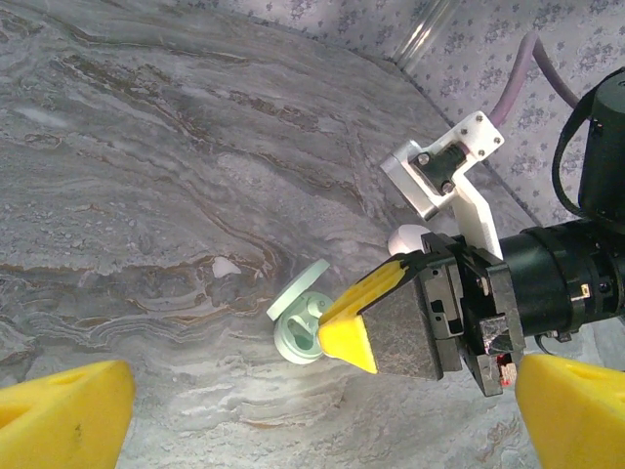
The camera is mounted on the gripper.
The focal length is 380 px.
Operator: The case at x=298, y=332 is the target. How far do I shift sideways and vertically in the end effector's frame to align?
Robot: Move 16 mm left and 101 mm down.
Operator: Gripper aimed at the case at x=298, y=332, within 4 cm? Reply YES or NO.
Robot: NO
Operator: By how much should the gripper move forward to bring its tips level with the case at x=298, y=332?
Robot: 139 mm or so.
